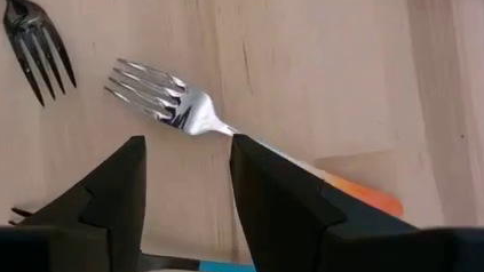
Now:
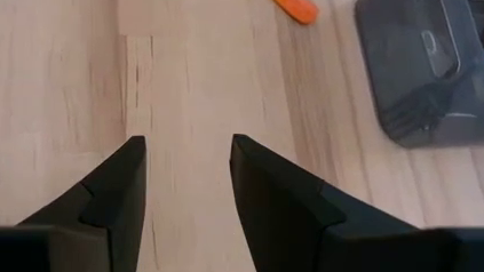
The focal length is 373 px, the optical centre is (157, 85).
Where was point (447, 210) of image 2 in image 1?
out of view
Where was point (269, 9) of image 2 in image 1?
out of view
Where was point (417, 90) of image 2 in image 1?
out of view
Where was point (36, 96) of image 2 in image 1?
out of view
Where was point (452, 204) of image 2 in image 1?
out of view
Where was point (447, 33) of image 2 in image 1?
out of view
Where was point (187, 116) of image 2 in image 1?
out of view
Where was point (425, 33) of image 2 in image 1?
out of view
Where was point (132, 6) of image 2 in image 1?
out of view
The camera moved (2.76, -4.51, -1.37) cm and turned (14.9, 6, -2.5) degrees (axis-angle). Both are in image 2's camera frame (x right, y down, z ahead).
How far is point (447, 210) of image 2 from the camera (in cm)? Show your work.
Same point in image 1: out of view, so can't triangulate
Depth by eye ≈ 25.3 cm
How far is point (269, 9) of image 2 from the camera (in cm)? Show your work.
Same point in image 1: out of view, so can't triangulate
Depth by eye ≈ 26.7 cm
